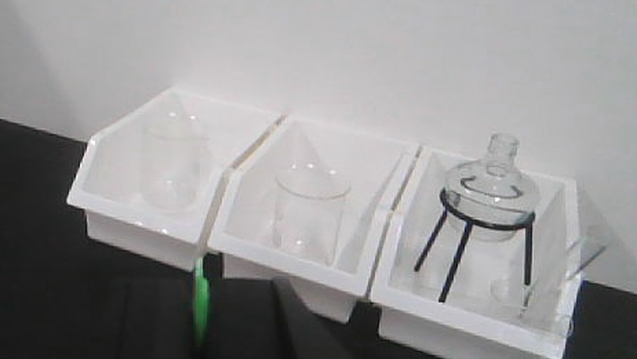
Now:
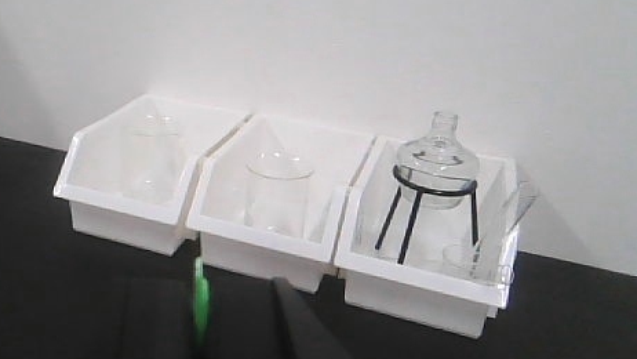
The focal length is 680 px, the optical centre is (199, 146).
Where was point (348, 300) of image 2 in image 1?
[381, 334]
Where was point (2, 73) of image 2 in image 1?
[19, 59]
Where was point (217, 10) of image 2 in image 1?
[249, 2]
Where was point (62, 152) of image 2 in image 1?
[82, 146]
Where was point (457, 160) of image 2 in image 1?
[515, 191]
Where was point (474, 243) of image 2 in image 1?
[527, 283]
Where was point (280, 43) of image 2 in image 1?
[318, 41]
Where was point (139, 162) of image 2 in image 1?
[161, 164]
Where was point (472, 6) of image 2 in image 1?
[537, 9]
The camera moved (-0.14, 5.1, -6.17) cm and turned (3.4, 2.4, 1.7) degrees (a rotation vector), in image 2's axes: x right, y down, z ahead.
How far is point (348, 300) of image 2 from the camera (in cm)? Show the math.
Match in image 1: (381, 334)
Lens distortion: small
Corrected for the turn = (381, 334) rotated by (-3.4, -2.4, -1.7) degrees = (360, 371)
Shift in y = 371 - 300 = 71 px
Pixels from centre = 371 - 146 = 225 px
Depth = (focal length * move down - pixels from centre * move ahead) / shift = (680 * 5.1 - 225 * (-6.17)) / 71 = (3468 - (-1388.25)) / 71 = 4856.25 / 71 = 68.4 cm
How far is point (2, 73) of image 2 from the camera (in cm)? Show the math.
Match in image 1: (19, 59)
Lens distortion: small
Corrected for the turn = (19, 59) rotated by (-3.4, -2.4, -1.7) degrees = (-13, 105)
Shift in y = 105 - 73 = 32 px
Pixels from centre = 105 - 146 = -41 px
Depth = (focal length * move down - pixels from centre * move ahead) / shift = (680 * 5.1 - (-41) * (-6.17)) / 32 = (3468 - 252.97) / 32 = 3215.03 / 32 = 100.5 cm
